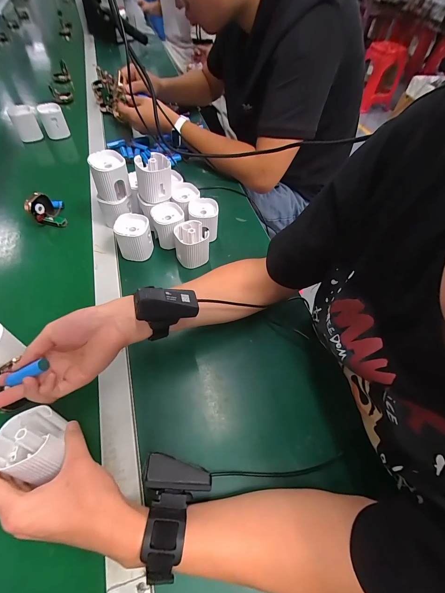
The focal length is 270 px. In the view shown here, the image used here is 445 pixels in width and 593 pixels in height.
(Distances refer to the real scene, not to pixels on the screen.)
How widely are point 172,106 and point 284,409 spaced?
91.4 cm

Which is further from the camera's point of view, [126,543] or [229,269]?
[229,269]

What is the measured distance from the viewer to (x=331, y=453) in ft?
1.08

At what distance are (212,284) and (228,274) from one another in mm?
29

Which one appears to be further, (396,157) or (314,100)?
(314,100)

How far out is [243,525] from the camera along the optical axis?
0.24 metres

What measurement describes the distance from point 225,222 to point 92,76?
1046 mm

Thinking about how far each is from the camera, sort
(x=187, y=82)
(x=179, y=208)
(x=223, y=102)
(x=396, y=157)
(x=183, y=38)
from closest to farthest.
(x=396, y=157) < (x=179, y=208) < (x=187, y=82) < (x=223, y=102) < (x=183, y=38)

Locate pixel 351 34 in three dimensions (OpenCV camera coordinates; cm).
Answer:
(25.0, -50.9, 51.3)

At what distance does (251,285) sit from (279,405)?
0.589 feet

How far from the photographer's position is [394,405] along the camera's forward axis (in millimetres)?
235

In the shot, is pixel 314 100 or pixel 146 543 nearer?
pixel 146 543

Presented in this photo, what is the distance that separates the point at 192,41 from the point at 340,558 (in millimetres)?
2381

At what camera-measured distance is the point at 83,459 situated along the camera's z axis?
0.26m

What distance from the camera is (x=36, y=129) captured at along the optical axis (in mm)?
717

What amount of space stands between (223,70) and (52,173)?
23.83 inches

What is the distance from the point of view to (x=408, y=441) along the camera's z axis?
0.22 metres

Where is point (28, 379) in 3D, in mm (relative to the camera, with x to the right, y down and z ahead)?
(-199, 85, 273)

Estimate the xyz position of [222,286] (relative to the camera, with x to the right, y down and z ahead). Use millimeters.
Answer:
(0, -14, 369)

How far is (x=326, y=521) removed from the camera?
0.24 m

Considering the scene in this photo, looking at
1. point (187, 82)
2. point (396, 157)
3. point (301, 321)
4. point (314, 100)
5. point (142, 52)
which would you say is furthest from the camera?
point (142, 52)

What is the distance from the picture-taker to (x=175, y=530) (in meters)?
0.23

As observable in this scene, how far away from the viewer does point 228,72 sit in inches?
30.67
